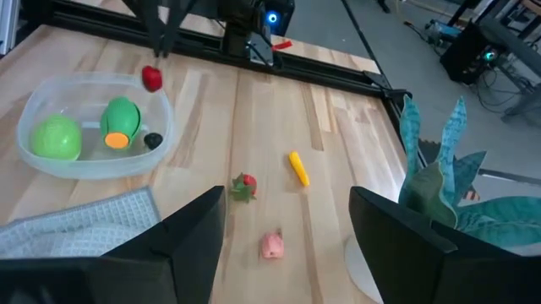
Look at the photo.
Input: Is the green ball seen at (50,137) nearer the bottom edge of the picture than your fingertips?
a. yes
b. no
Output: b
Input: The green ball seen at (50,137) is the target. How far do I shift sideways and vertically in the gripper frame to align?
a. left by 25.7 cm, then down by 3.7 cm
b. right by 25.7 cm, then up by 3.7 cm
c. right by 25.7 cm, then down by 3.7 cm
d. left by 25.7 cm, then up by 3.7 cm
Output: a
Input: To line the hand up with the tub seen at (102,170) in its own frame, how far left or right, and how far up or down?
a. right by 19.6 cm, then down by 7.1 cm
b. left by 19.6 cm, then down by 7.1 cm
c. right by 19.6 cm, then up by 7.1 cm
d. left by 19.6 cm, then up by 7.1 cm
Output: b
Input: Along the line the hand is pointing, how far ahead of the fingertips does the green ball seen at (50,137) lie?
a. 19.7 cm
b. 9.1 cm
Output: a
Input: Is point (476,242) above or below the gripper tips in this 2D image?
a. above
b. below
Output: b
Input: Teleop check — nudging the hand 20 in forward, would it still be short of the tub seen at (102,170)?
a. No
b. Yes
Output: a
